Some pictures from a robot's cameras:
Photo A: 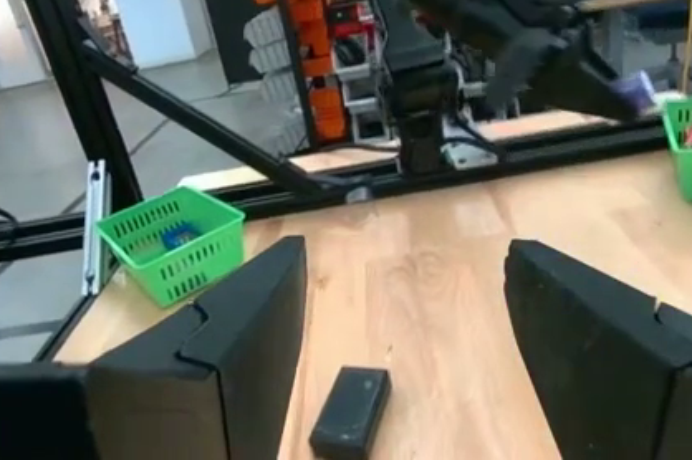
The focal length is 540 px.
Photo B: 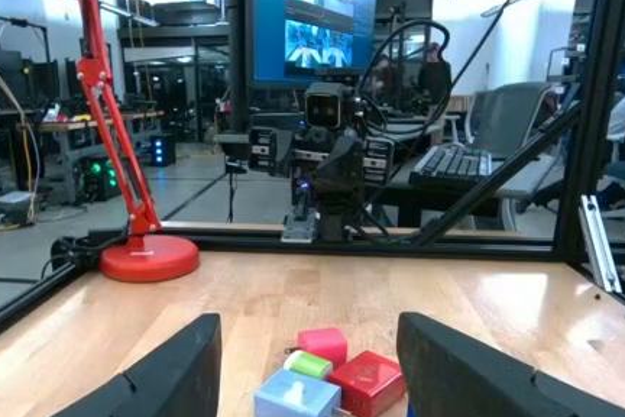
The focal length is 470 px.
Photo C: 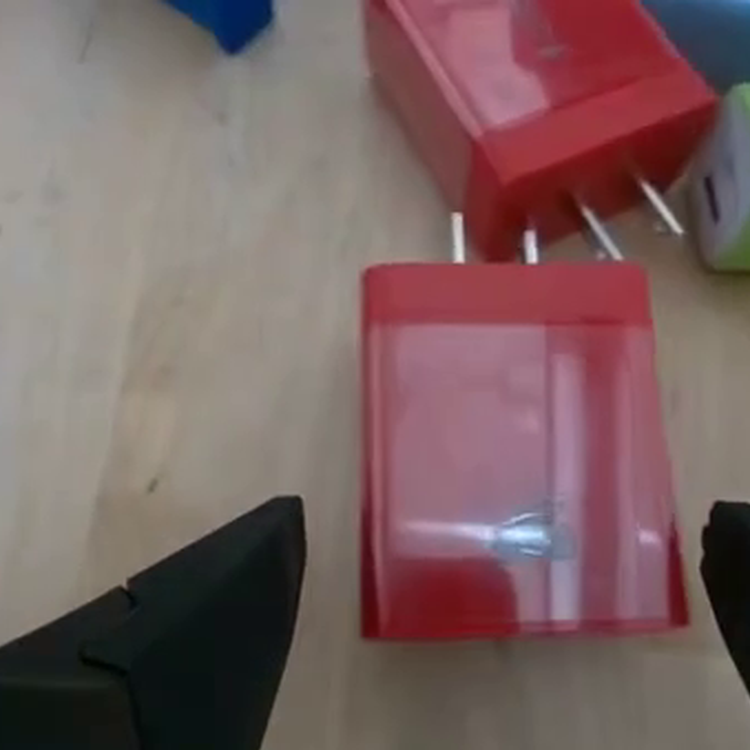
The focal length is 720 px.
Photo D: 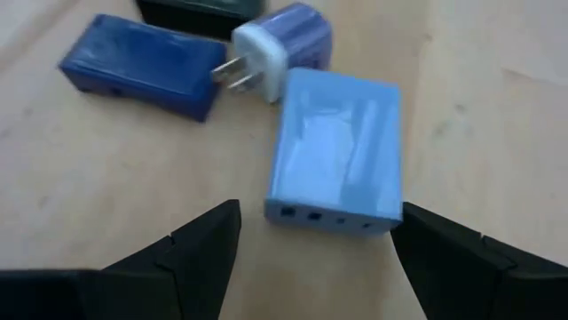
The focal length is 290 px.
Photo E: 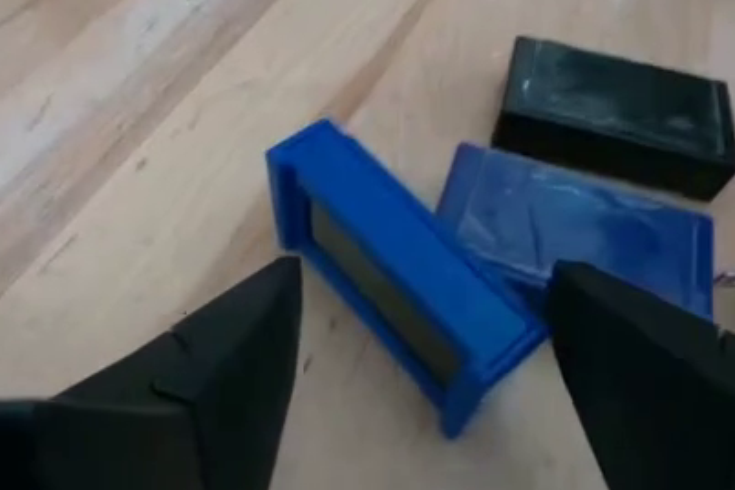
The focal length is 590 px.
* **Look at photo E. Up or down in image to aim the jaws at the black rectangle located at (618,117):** up
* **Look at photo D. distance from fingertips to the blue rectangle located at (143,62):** 0.092 m
